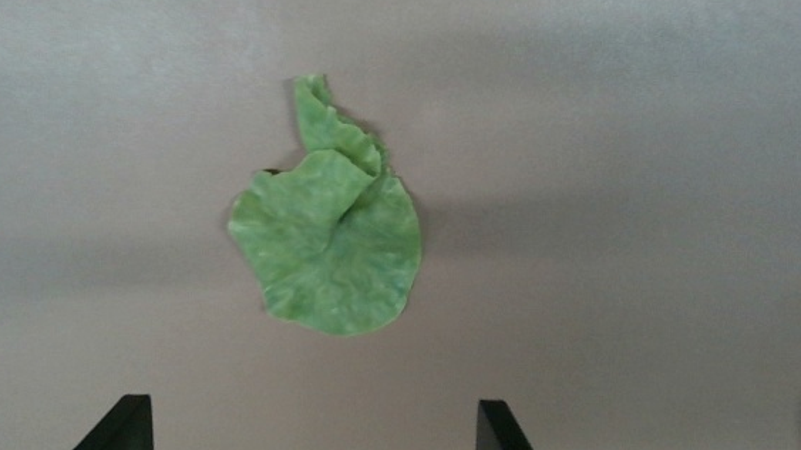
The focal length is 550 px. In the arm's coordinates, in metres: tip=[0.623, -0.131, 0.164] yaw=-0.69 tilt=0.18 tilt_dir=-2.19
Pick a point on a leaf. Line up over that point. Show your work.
Leaf: pixel (327, 234)
Spot straight below the gripper: (328, 253)
Offset right in the image ≈ 0.000 m
Offset up in the image ≈ 0.012 m
Image right, in the arm's axes = (cos(yaw), sin(yaw)) = (cos(-0.69), sin(-0.69)) = (0.771, -0.637)
Image up, in the arm's axes = (-sin(yaw), cos(yaw)) = (0.637, 0.771)
Move = offset right · image right + offset up · image up = 0.000 · (0.771, -0.637) + 0.012 · (0.637, 0.771) = (0.008, 0.009) m
Target = tip + move = (0.623, -0.131) + (0.008, 0.009) = (0.631, -0.122) m
Distance to move = √(0.008² + 0.009²) = 0.012 m
Lined up already (within 0.02 m)? 0.012 < 0.02, so yes
